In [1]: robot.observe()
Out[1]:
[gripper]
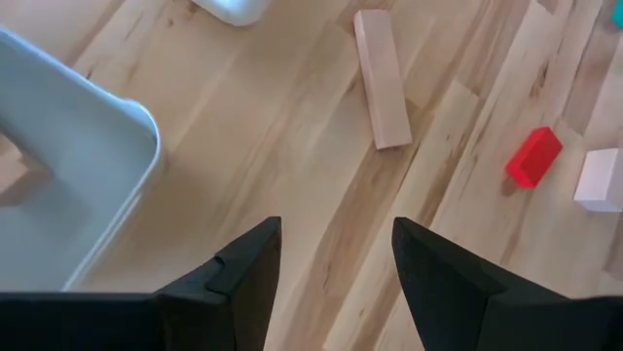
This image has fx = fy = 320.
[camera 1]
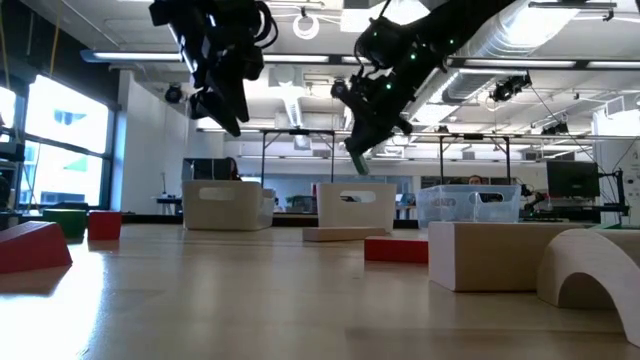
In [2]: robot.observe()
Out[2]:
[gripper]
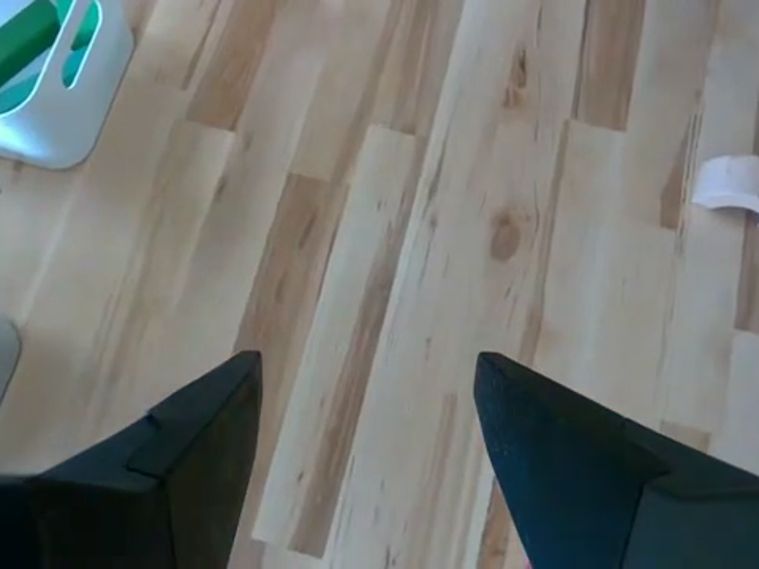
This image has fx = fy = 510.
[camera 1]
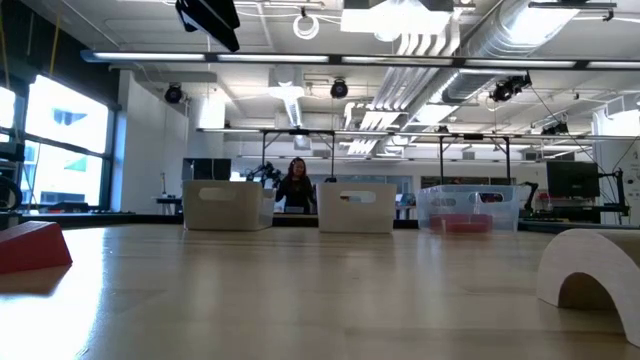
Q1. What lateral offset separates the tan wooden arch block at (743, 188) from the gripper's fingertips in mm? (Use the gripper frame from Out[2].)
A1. 251 millimetres to the right

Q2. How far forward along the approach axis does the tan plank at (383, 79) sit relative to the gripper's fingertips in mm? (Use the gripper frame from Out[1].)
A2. 189 millimetres

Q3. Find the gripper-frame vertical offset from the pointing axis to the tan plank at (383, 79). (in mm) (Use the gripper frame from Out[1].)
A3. 43 millimetres up

